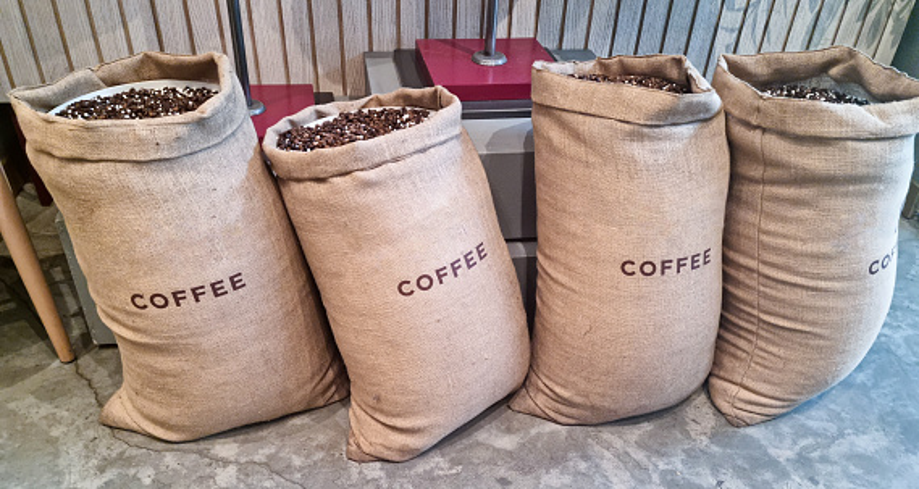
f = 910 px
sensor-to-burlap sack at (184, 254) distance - 1.7 metres
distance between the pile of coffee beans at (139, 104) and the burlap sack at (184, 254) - 0.3 metres
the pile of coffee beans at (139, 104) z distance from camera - 1.8 metres
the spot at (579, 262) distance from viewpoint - 1.9 metres
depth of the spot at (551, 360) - 2.0 metres
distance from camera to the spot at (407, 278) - 1.8 metres
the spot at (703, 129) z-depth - 1.8 metres
